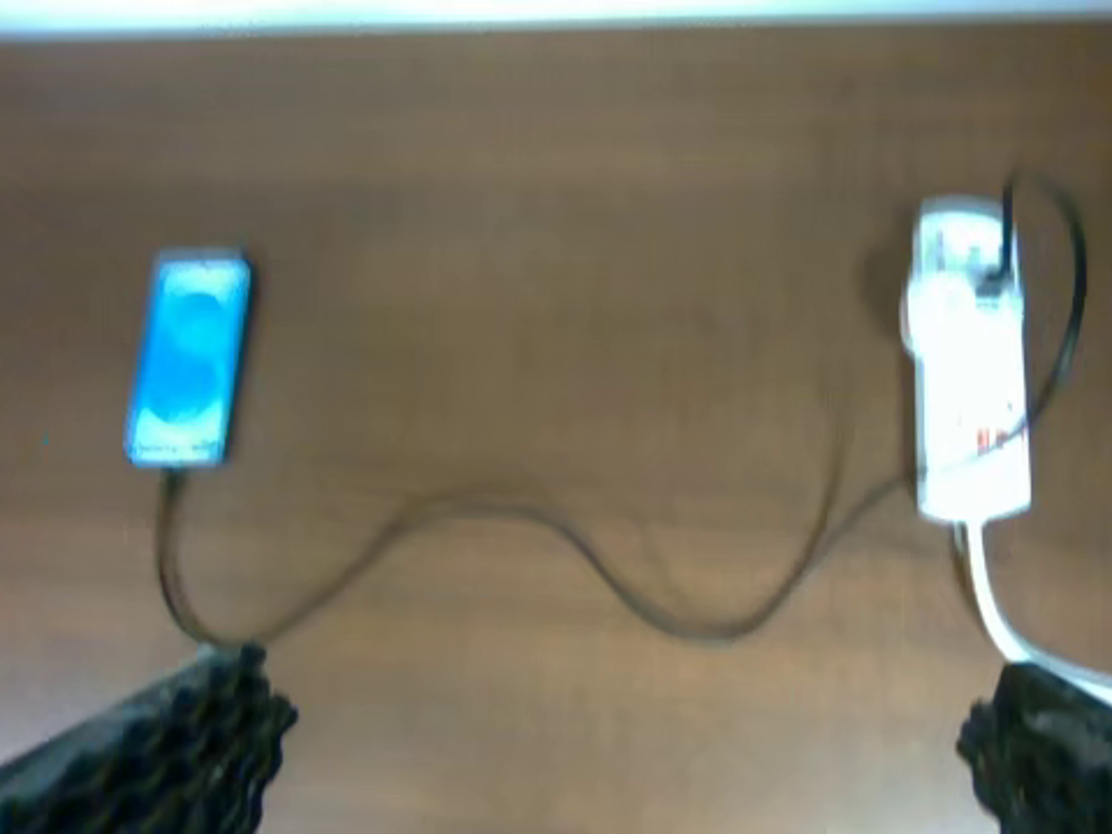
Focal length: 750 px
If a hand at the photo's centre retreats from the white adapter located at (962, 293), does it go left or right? Left.
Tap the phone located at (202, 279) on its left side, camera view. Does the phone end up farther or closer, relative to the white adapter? Closer.
